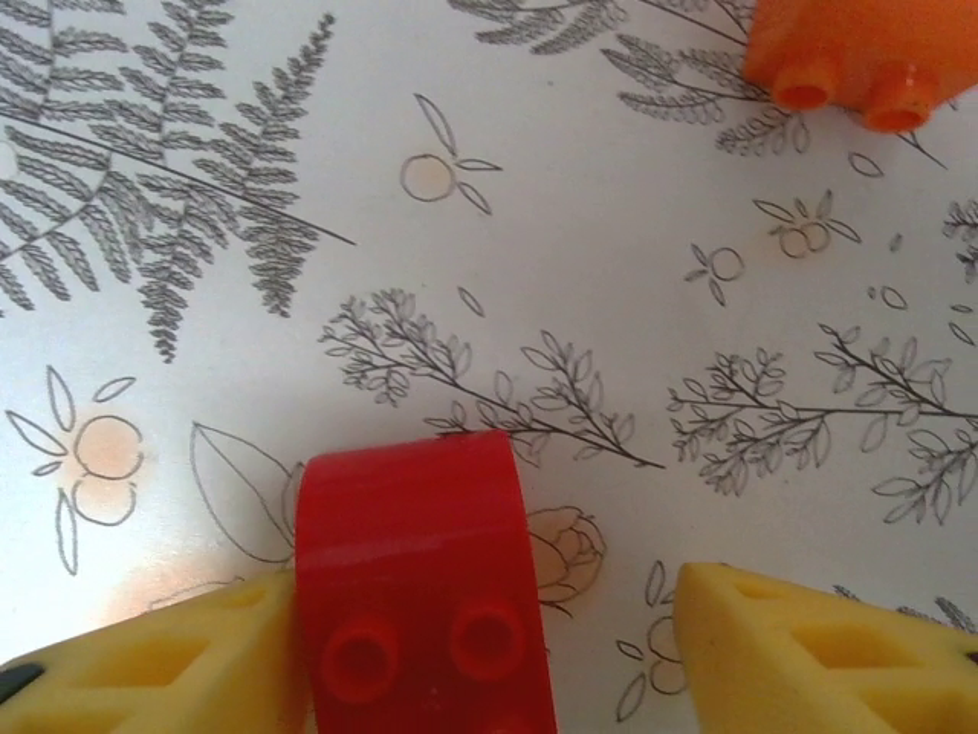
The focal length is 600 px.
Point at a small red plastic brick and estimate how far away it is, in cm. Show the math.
Position in the image: (416, 581)
Edges: (300, 614), (533, 580)
Size in pixels = √((533 − 300)² + (614 − 580)²) = 235 px
Real size ≈ 3.0 cm
Depth = focal length × real size ÷ size in pixels = 600 × 3.0 ÷ 235 = 7.7 cm
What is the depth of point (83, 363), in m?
0.094
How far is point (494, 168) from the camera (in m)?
0.098
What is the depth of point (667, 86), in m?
0.100
